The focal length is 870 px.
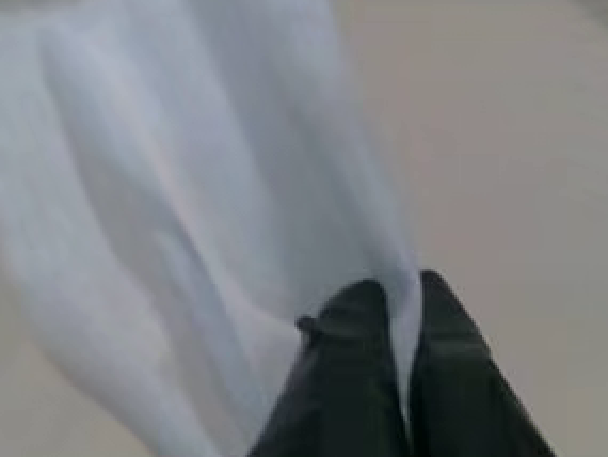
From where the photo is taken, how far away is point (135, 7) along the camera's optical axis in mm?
133

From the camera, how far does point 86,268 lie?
5.11 inches

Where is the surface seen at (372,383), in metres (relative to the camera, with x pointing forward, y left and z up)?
(0.077, -0.006, -0.013)

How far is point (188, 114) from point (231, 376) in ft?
0.13

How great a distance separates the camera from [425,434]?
0.239 feet

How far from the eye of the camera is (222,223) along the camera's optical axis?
0.406 ft

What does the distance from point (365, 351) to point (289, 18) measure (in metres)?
0.04

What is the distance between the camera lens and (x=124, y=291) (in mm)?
130

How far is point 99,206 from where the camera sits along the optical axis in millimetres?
130

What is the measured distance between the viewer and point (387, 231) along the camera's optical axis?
0.325 feet

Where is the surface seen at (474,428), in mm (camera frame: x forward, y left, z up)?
(73, -14, -16)

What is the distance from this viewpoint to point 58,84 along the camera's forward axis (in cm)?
13.2

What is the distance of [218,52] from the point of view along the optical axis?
4.96 inches

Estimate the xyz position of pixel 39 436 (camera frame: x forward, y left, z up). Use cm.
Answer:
(28.3, 8.6, -6.7)
